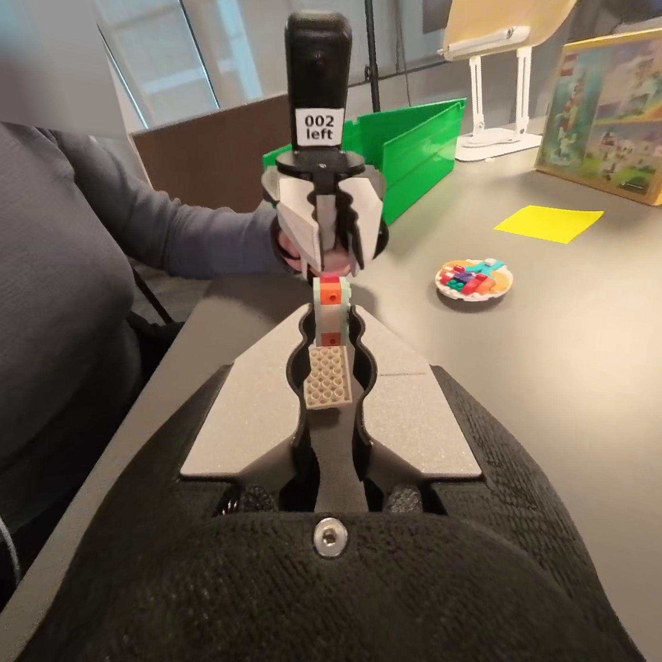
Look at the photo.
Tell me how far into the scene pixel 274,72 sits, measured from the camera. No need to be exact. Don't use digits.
Two hundred forty-five centimetres.
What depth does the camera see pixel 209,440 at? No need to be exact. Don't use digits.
Seven centimetres.
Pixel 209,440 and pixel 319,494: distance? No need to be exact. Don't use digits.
Eleven centimetres.
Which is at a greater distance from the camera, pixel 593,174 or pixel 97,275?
Pixel 593,174.
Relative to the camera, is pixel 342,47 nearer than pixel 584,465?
Nope.
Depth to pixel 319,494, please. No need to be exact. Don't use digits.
Sixteen centimetres.
